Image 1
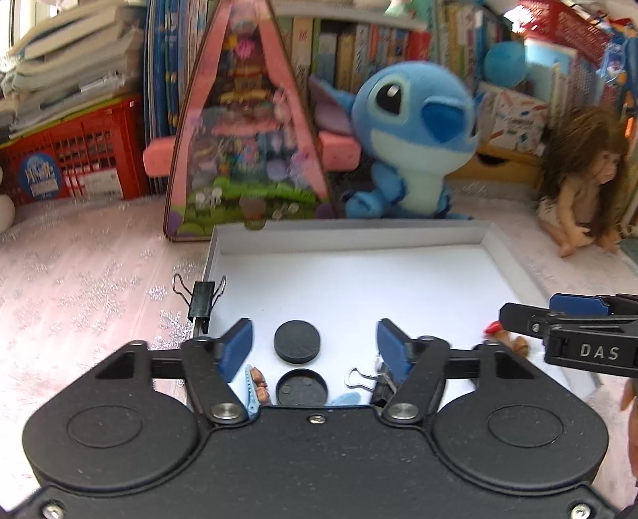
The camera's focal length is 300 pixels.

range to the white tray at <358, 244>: 29.2cm
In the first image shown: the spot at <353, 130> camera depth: 29.4cm
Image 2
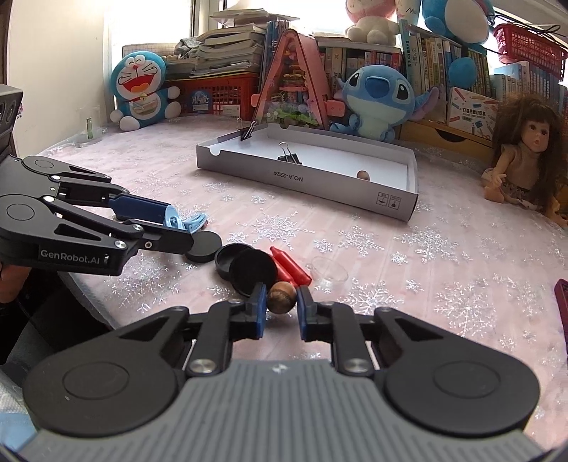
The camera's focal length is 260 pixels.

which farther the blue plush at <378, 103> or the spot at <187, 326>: the blue plush at <378, 103>
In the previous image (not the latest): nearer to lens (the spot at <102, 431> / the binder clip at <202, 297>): the spot at <102, 431>
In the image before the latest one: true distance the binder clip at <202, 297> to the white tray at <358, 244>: 16.0cm
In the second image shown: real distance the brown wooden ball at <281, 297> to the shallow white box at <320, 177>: 19.0cm
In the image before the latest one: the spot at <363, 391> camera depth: 18.6cm
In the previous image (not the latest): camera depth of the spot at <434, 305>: 24.9cm
